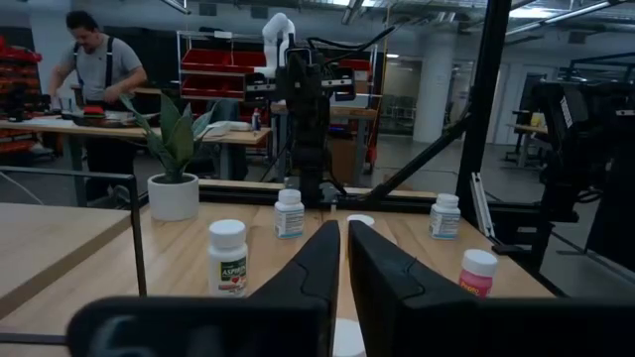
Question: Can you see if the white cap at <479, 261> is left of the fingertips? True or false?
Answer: False

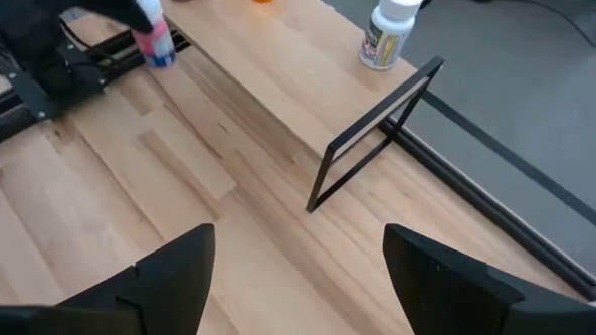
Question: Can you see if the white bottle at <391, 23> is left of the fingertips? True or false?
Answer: False

